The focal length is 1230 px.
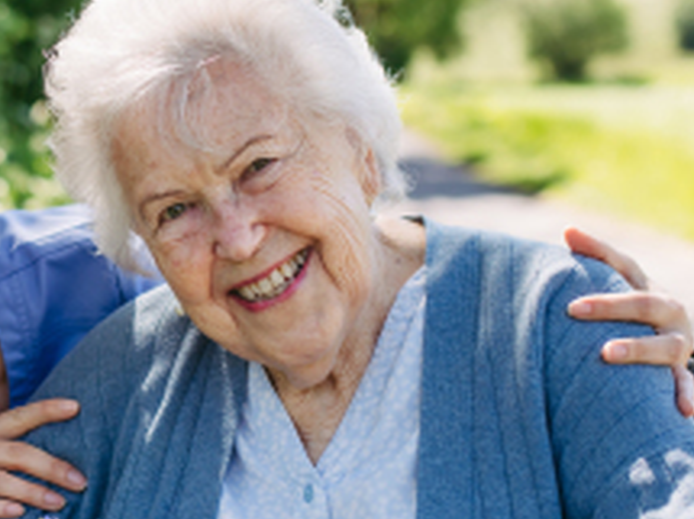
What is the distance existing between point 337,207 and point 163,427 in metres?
0.45

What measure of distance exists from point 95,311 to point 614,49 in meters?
67.6

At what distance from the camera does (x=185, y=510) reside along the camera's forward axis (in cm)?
184

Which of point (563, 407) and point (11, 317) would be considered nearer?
point (563, 407)

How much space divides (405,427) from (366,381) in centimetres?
9

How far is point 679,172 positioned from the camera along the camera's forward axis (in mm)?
14825

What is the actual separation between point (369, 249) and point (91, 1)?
59 cm

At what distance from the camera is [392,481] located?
1.76 meters

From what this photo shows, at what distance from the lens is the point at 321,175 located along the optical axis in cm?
181

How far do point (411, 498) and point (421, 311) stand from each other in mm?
298

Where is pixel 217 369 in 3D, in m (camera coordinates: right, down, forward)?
(-0.20, 0.17, 1.94)

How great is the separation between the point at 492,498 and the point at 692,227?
10.7m

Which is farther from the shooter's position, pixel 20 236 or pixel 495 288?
pixel 20 236

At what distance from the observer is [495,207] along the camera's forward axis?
1381 centimetres

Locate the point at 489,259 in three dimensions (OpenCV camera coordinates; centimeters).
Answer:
(20, 0, 188)

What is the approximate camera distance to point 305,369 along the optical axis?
6.03ft

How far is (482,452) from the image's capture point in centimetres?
171

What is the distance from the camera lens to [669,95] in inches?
1496

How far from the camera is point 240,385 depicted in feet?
6.35

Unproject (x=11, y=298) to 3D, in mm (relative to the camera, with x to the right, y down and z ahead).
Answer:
(-644, 74, 2302)
